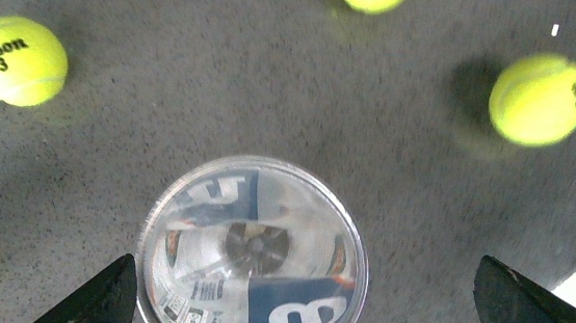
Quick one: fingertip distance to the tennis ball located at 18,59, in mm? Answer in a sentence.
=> From the end effector fingertips to the tennis ball located at 18,59 it is 301 mm.
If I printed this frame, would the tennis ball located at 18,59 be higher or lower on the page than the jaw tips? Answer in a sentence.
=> In the frame, the tennis ball located at 18,59 appears higher than the jaw tips.
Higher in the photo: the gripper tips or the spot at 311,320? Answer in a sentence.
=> The gripper tips are higher in the photo.
